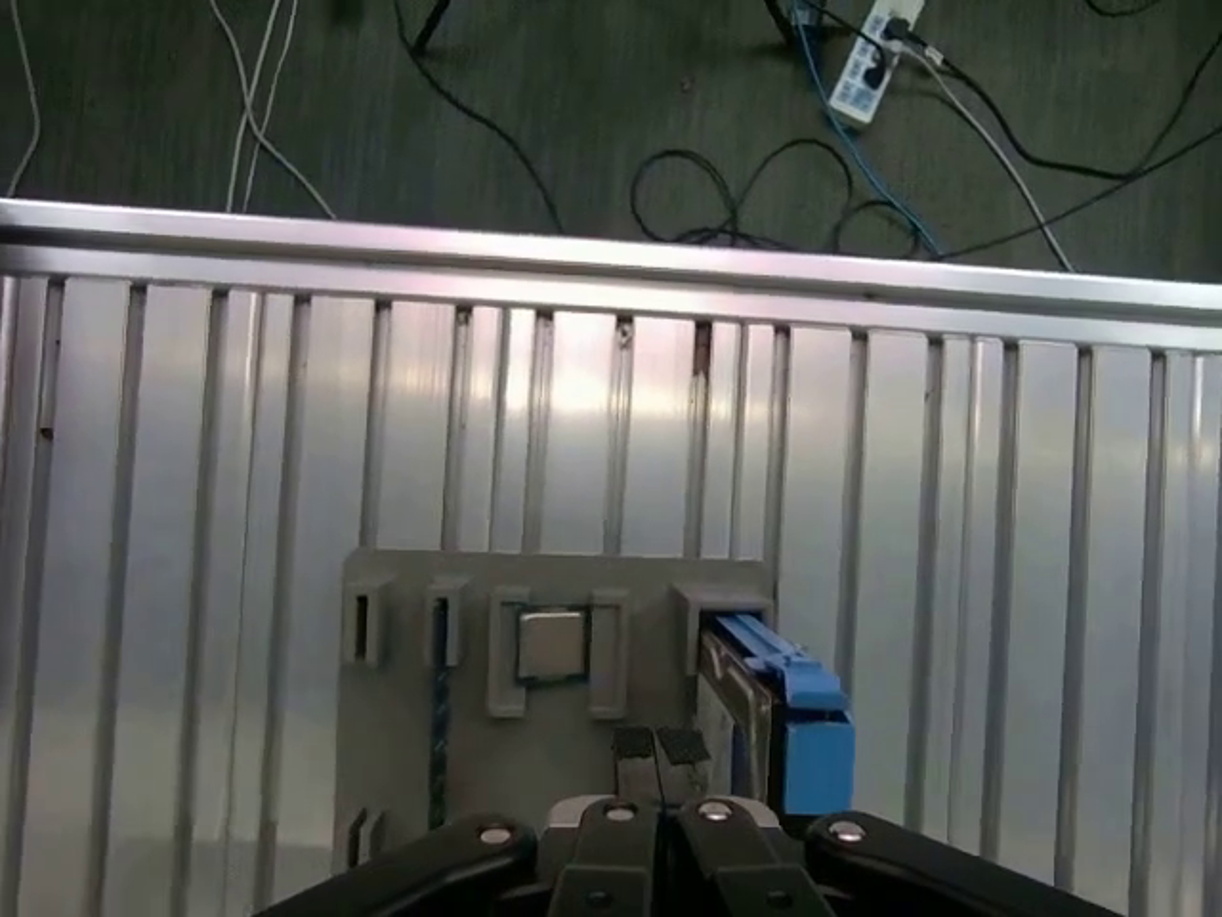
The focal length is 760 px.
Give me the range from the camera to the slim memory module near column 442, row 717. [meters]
0.350 m
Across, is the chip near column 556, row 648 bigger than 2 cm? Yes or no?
yes
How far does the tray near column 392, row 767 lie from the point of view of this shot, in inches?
14.2 in
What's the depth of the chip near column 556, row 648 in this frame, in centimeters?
35.6 cm
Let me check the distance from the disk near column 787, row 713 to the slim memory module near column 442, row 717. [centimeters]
18.9 cm
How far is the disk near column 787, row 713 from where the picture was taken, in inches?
8.6 in
